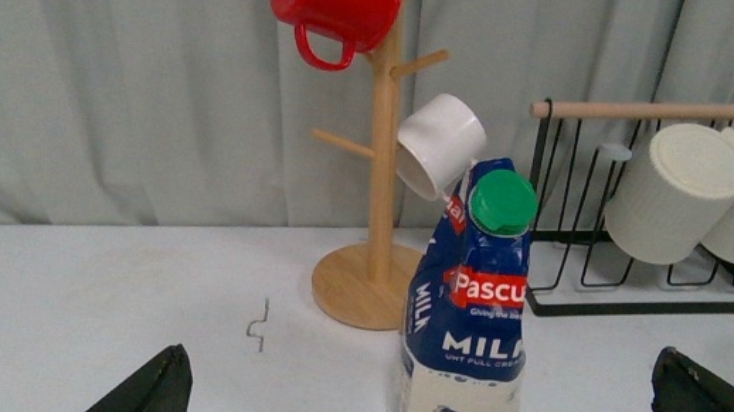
Operator: Reading across the image the way English is read, which one comes later, the green cap near (503, 198) or the wooden mug tree near (362, 281)?
Robot: the green cap
Operator: From the viewpoint of someone standing in front of the camera but facing toward the lens, on which side, left or right, does the wooden mug tree near (362, 281) sit relative to the green cap near (503, 198)?
Robot: right
